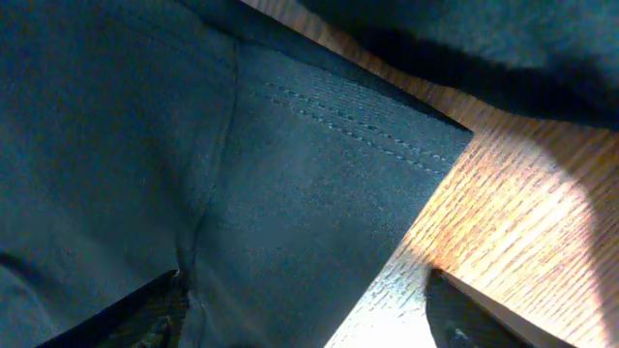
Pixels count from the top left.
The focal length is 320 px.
Query: For alignment with the plain grey garment at (x=179, y=133), how much vertical motion in the tool frame does the gripper need, in cm? A rough figure will do. Number only. Count down as positive.
Result: -4
Query: How far should you strafe to line up with the plain grey garment at (x=179, y=133), in cm? A rough figure will do. Number only. Use signs: + is left.
Result: +4
